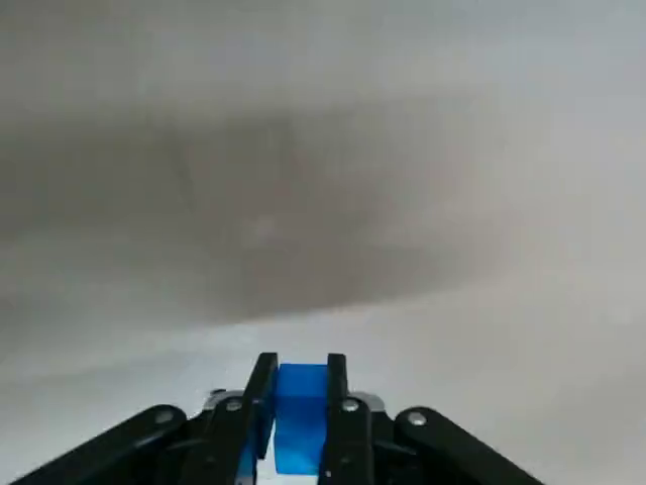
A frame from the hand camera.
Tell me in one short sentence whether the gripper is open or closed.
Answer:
The gripper is partly closed, with its fingers on either side of a block.
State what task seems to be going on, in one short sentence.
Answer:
The gripper seems to be picking up or moving a blue block.
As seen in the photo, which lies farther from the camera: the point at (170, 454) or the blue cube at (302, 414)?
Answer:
the blue cube at (302, 414)
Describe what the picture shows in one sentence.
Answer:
A black robotic gripper has a bright blue block between its fingers, with a plain, pale greyish surface and a soft shadow behind it.
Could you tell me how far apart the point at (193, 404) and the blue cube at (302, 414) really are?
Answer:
12.6 centimeters
